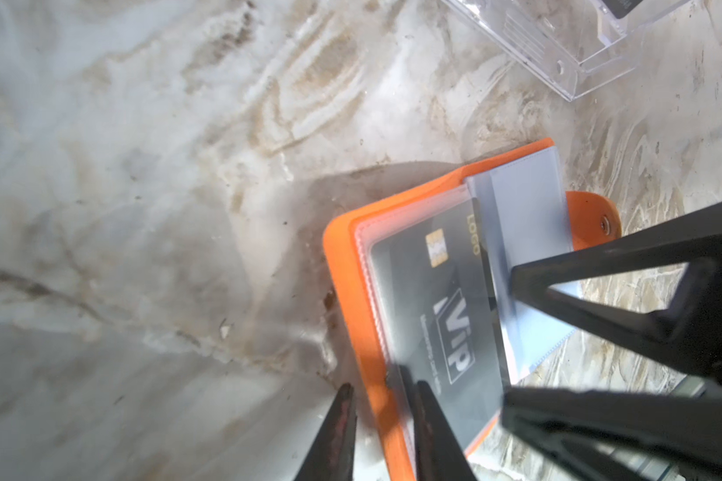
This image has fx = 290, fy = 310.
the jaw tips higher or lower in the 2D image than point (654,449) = higher
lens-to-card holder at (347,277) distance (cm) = 9
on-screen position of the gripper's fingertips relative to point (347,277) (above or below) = below
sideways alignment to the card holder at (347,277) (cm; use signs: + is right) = -1
